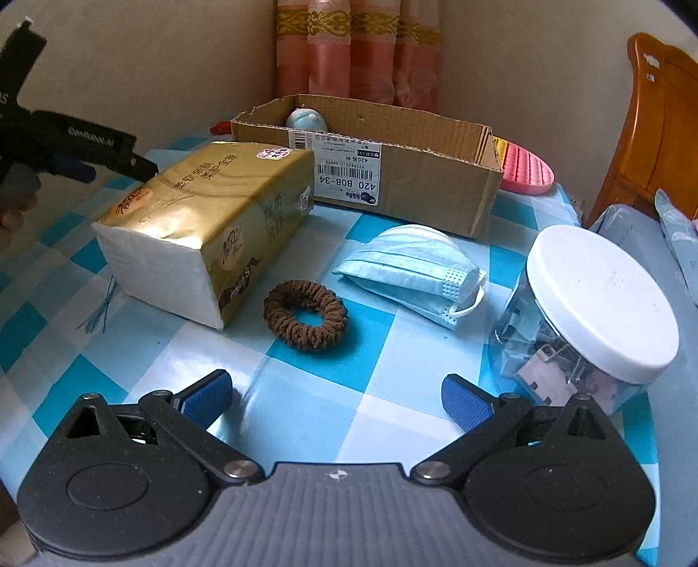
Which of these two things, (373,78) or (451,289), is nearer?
(451,289)

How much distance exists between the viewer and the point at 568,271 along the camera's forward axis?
12.5 cm

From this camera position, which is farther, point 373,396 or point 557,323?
point 373,396

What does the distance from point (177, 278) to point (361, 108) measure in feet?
0.94

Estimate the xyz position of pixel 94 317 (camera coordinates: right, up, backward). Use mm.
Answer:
(-173, -21, -172)

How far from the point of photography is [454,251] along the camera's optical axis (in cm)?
18.5

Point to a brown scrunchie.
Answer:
[306, 315]

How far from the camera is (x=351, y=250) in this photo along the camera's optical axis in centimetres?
23.5

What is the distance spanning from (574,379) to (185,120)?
1.842 ft

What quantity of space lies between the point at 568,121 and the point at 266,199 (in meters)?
1.13

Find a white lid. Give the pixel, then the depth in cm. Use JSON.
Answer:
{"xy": [599, 306], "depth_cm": 11.0}

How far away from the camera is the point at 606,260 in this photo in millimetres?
136

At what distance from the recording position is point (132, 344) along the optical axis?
16.1cm

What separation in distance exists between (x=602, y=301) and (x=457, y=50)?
107.2 cm

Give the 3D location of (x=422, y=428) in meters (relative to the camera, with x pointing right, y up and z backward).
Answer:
(0.036, -0.068, -0.141)

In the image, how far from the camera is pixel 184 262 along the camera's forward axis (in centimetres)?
14.2

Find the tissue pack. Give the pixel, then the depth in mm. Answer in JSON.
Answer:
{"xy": [205, 222], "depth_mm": 148}

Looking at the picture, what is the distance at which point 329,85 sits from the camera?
19.56 inches

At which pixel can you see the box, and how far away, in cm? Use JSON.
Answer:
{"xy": [393, 170], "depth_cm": 23.8}

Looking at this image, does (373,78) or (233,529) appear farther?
(373,78)

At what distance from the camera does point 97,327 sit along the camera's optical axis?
166 mm
